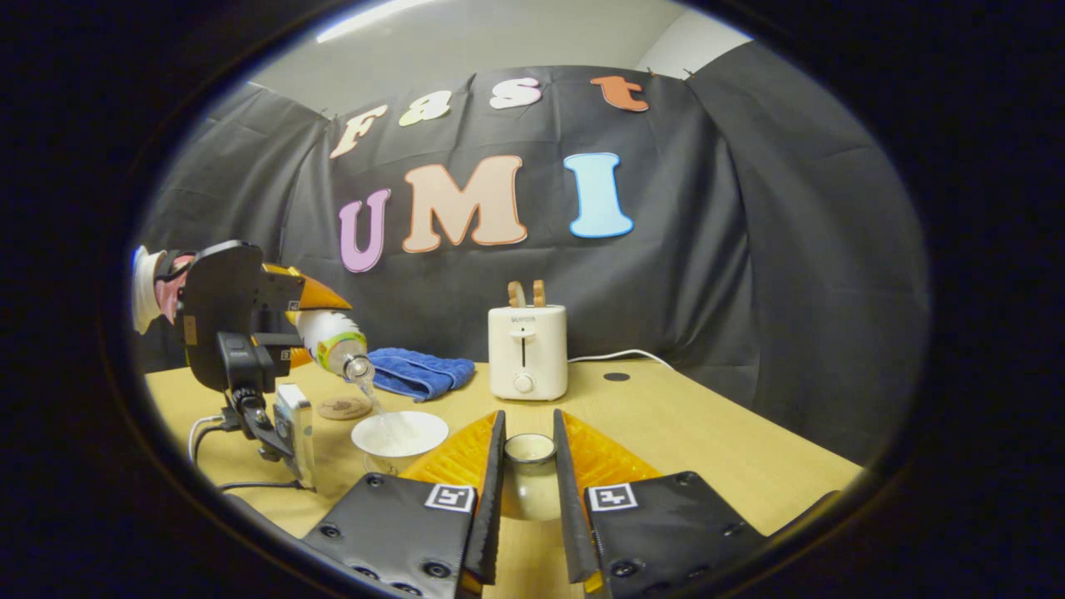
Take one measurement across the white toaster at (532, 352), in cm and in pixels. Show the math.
Actual size ~ 13.6 cm
Edge pixels: (488, 353), (566, 352)
Size in the image = sqrt((566 - 488)**2 + (353 - 352)**2) = 78 px
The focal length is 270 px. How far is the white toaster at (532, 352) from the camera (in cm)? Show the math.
Depth = focal length * actual size / size in the image = 270 * 13.6 / 78 = 47.1 cm
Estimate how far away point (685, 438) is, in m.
0.253
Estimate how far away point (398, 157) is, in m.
0.804
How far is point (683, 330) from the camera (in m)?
0.647
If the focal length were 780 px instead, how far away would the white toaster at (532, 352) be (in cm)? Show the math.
Depth = focal length * actual size / size in the image = 780 * 13.6 / 78 = 136.0 cm
